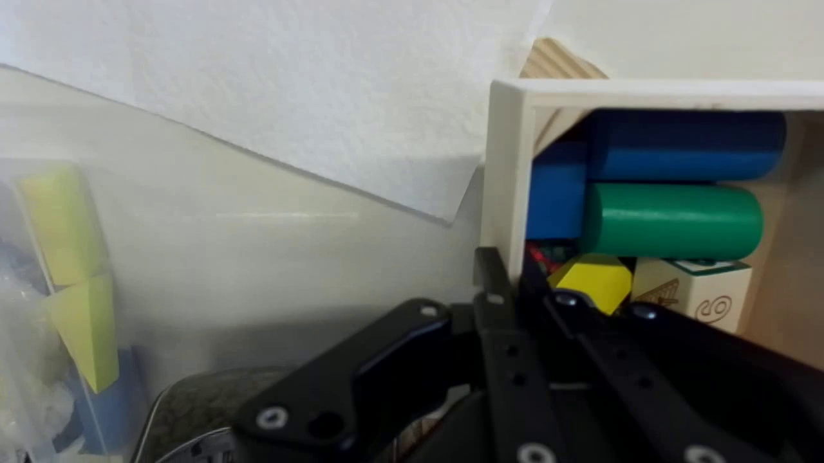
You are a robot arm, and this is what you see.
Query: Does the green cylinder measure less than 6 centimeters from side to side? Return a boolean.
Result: True
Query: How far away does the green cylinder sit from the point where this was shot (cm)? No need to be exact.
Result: About 17 centimeters.
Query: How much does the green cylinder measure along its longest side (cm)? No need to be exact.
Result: About 6 centimeters.
